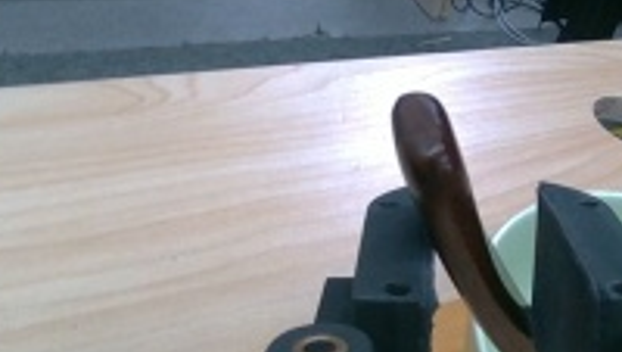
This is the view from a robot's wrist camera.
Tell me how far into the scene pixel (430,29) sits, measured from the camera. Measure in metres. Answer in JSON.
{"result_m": 1.651}

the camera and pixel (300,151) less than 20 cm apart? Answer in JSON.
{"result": false}

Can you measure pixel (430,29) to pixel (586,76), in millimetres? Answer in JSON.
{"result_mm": 1282}

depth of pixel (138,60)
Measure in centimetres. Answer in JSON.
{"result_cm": 138.7}

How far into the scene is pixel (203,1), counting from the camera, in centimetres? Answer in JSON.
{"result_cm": 159.4}

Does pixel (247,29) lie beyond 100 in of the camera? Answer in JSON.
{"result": false}

